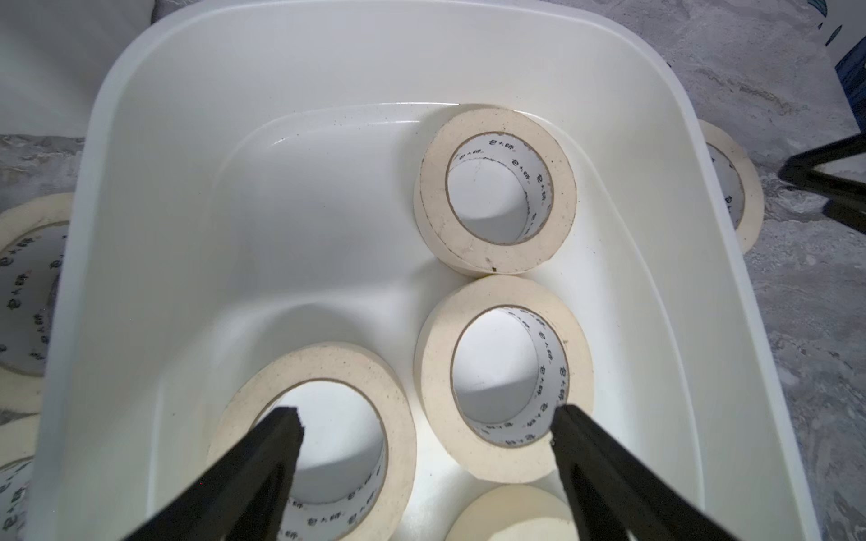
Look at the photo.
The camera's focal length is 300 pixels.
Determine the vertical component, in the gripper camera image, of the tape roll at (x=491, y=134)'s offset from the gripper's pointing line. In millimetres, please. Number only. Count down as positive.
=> -61
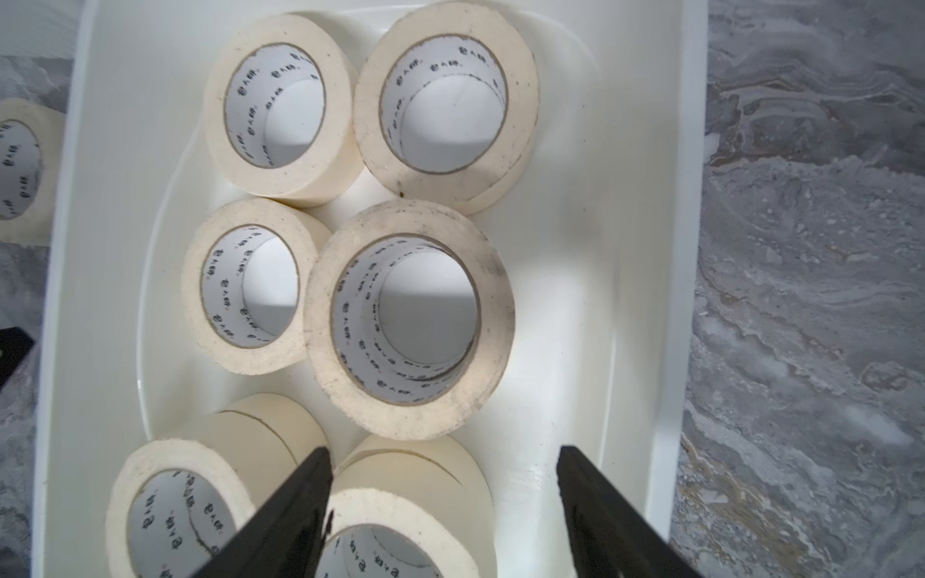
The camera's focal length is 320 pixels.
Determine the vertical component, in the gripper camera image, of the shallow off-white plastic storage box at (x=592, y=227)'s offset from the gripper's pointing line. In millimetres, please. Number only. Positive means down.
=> -24
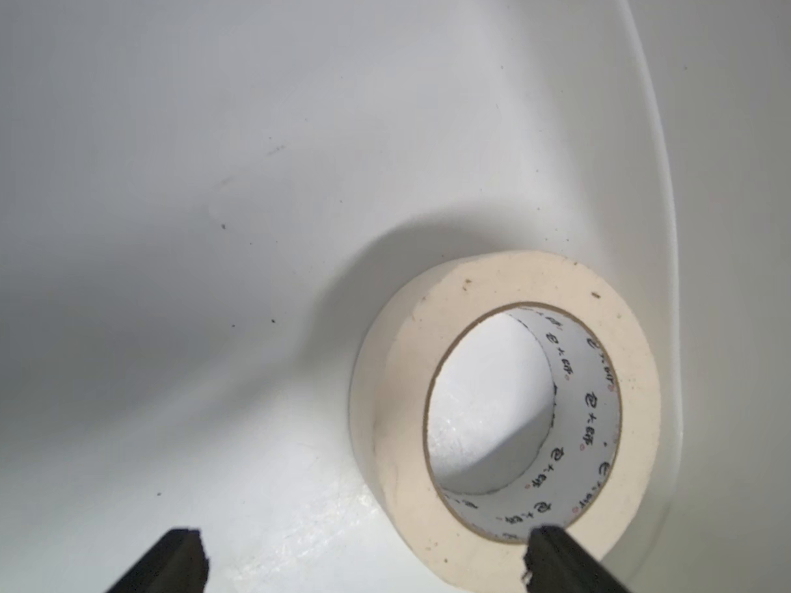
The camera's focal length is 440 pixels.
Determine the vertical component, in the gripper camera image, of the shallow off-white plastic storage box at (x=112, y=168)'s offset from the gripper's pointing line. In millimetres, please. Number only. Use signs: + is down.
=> -60
